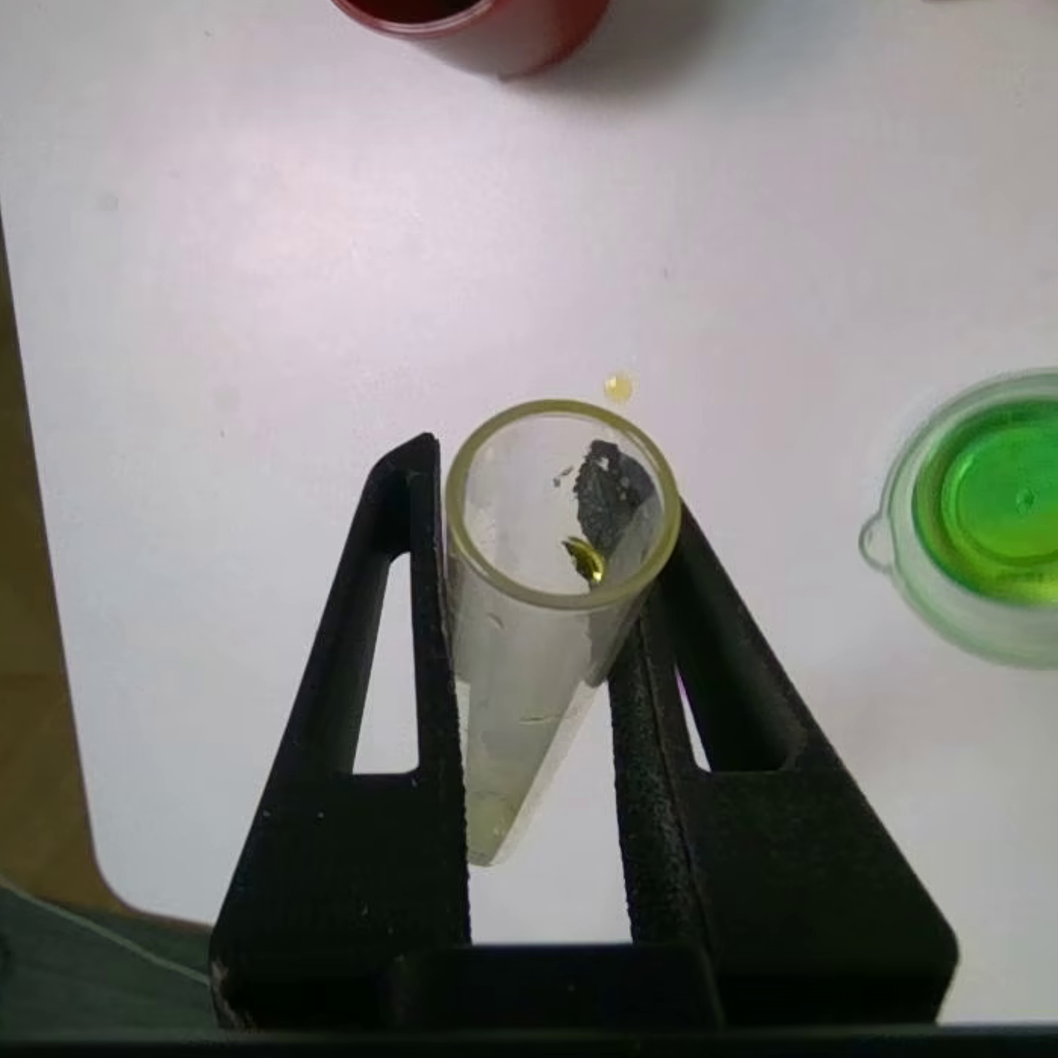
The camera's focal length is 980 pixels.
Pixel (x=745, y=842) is 29 centimetres above the table.
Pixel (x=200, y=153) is 0 centimetres above the table.
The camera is 37 centimetres above the table.
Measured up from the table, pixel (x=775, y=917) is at 30 centimetres.
